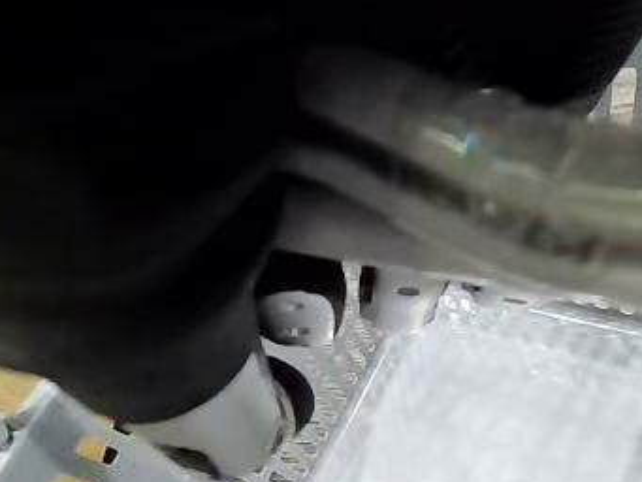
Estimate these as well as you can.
farther one between the surface at 57,347 and the surface at 418,390:
the surface at 418,390
camera proximity the surface at 428,307 vs the surface at 371,351:
the surface at 428,307
distance between the surface at 428,307 and the surface at 371,351:
25 centimetres
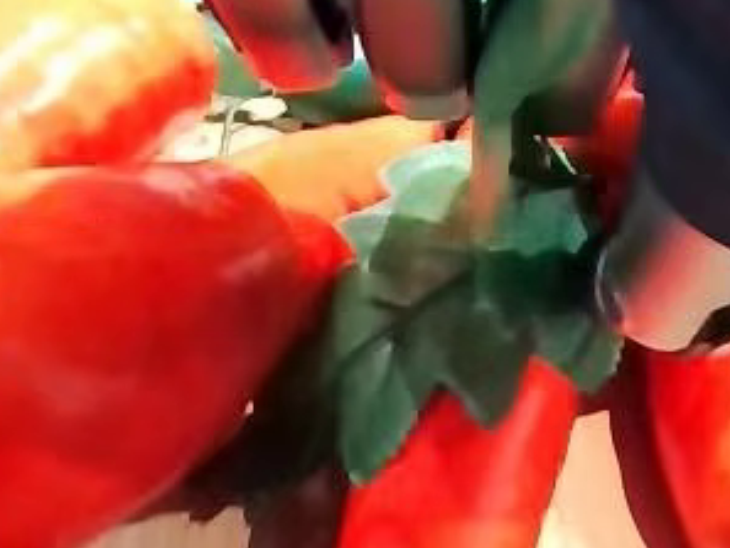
farther one between the surface at 251,141 and the surface at 716,450:
the surface at 251,141
camera proximity the surface at 411,219 vs the surface at 655,276:
the surface at 655,276
distance between the surface at 716,450 and the surface at 251,141:
12 centimetres
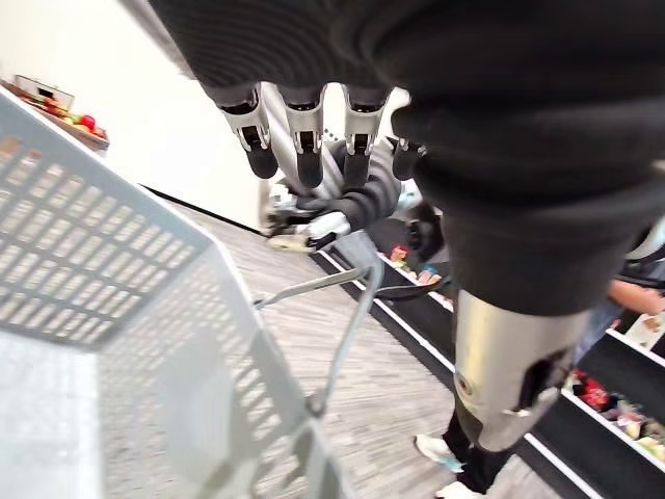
farther one between the surface at 523,20 and the surface at 597,226:
the surface at 597,226
camera proximity the surface at 475,408 vs the surface at 533,327:
the surface at 533,327
distance between the surface at 533,327 and the surface at 523,20:
10 centimetres
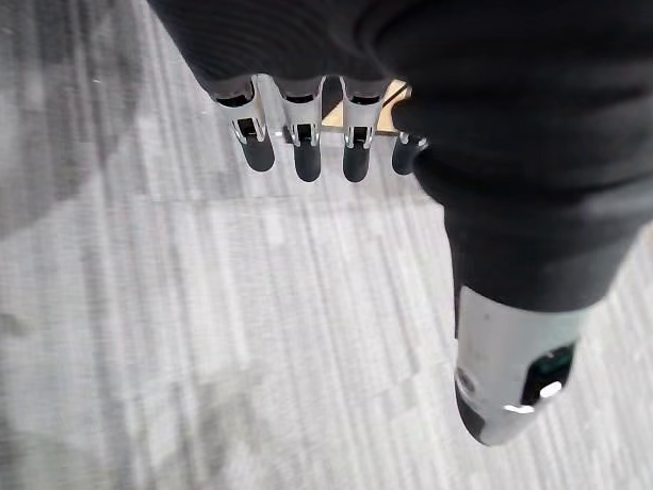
farther one between the surface at 256,158 and the surface at 114,61:
the surface at 114,61
distance between the surface at 256,158 and the surface at 114,61:
57 centimetres
